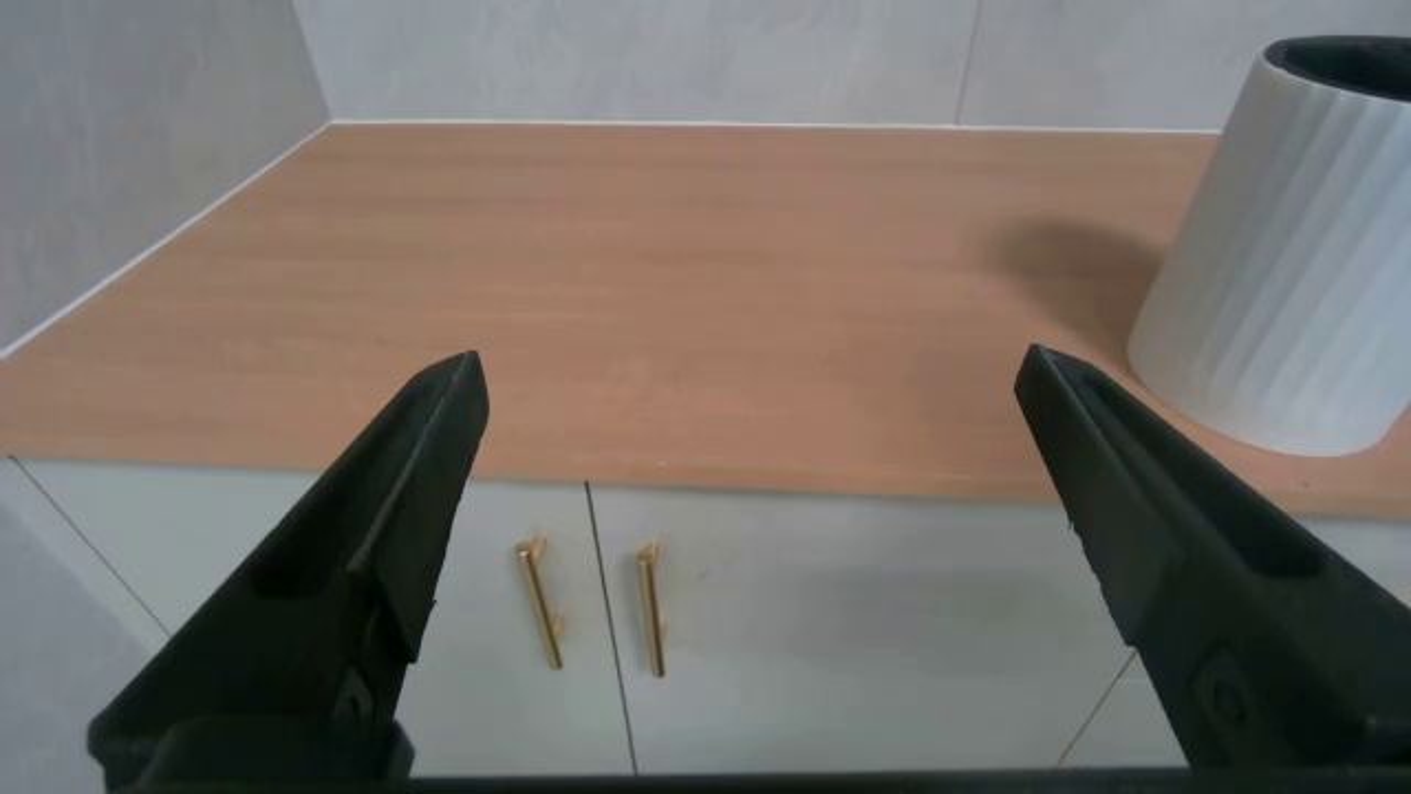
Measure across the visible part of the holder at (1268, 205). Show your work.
Actual span ≈ 22.3 cm
Edge pixels: (1268, 47), (1268, 448)
Apparent span = 448 - 47 = 401 px
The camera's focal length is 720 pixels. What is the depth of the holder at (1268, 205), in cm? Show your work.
Depth = focal length * actual span / apparent span = 720 * 22.3 / 401 = 40.0 cm
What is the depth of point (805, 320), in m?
0.533
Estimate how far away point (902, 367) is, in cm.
48.9
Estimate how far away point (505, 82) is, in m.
0.870
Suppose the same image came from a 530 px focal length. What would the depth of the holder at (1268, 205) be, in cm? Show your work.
Depth = focal length * actual span / apparent span = 530 * 22.3 / 401 = 29.5 cm
